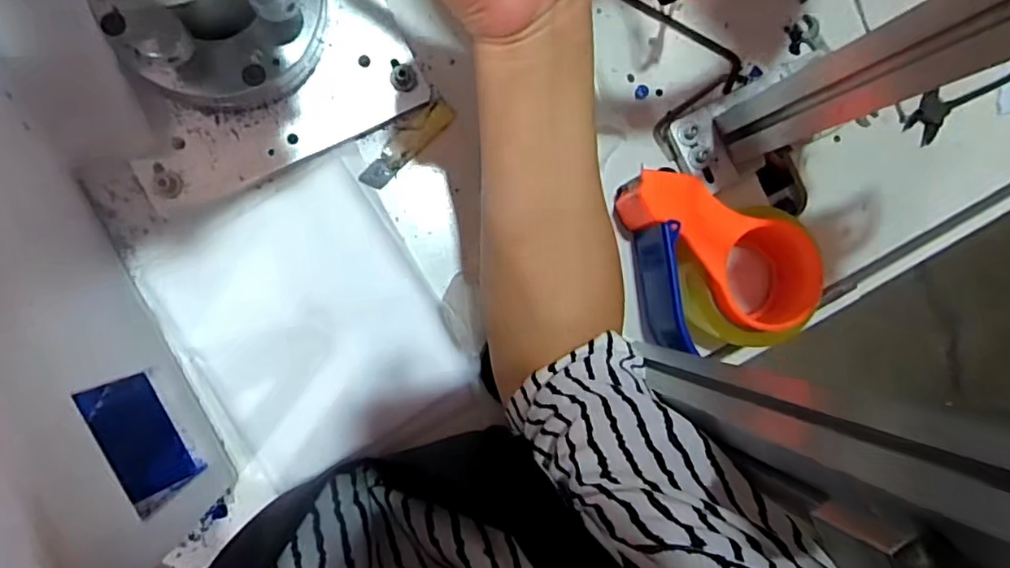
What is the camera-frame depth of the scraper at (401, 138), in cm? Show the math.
Edges: (360, 182), (447, 101)
Physical span parallel to the image plane: about 8.8 cm
Span in the image = sqrt((447 - 360)^2 + (182 - 101)^2) = 119 px
Focal length: about 600 px
Distance = focal length * physical span / span in the image = 600 * 8.8 / 119 = 44.4 cm
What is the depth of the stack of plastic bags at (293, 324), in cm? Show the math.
Edges: (285, 178), (429, 441)
Physical span parallel to the image plane: about 21.3 cm
Span in the image = sqrt((429 - 285)^2 + (441 - 178)^2) = 300 px
Distance = focal length * physical span / span in the image = 600 * 21.3 / 300 = 42.6 cm
